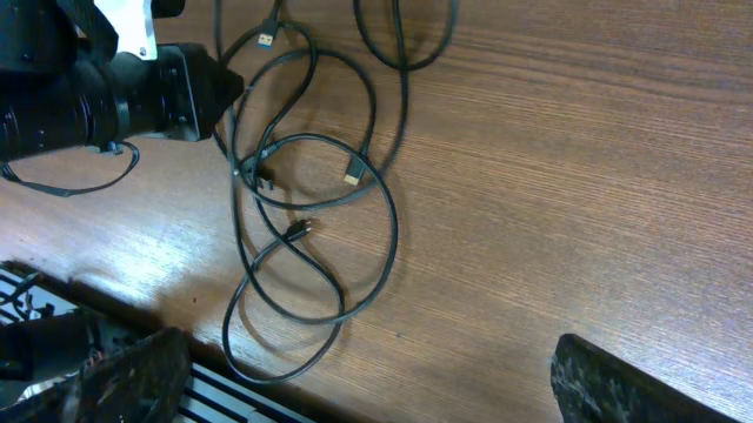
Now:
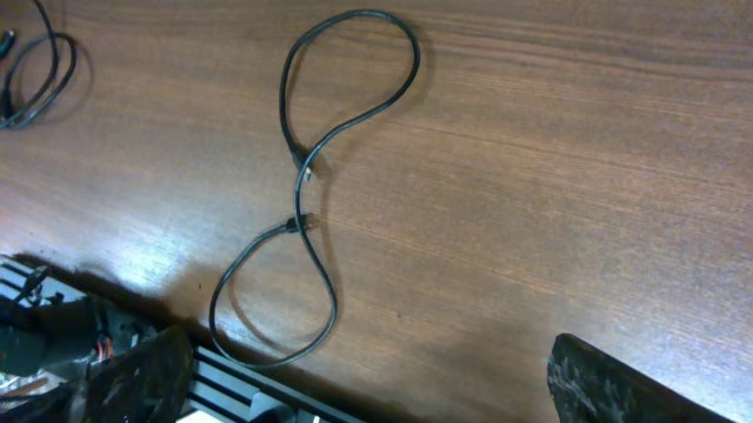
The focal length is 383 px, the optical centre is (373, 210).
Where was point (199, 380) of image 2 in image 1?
[193, 396]
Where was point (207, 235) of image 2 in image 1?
[202, 247]
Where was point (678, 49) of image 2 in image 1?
[690, 71]
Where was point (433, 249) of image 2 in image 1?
[434, 269]
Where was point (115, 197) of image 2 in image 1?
[108, 206]
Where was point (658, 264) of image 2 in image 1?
[664, 292]
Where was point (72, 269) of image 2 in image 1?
[63, 279]
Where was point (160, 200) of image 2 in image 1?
[154, 210]
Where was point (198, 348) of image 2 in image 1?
[193, 364]
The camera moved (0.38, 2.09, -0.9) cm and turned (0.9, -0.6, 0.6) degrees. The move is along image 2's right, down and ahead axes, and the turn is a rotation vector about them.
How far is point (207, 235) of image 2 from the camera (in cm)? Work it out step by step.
Match in image 1: (202, 247)
Lens distortion: small
With the camera's turn undone = (202, 247) rotated by (-0.9, 0.6, -0.6) degrees = (207, 255)
Shift in y = 255 − 235 = 20 px
Pixels from centre = 255 − 210 = 45 px
Depth = (focal length × move down − pixels from centre × move ahead) / shift = (383 × 2.09 − 45 × (-0.9)) / 20 = (800.47 − (-40.5)) / 20 = 840.97 / 20 = 42.0 cm
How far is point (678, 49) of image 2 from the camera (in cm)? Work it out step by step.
Match in image 1: (690, 71)
Lens distortion: small
With the camera's turn undone = (690, 71) rotated by (-0.9, 0.6, -0.6) degrees = (694, 73)
Shift in y = 73 − 49 = 24 px
Pixels from centre = 73 − 210 = -137 px
Depth = (focal length × move down − pixels from centre × move ahead) / shift = (383 × 2.09 − (-137) × (-0.9)) / 24 = (800.47 − 123.3) / 24 = 677.17 / 24 = 28.2 cm
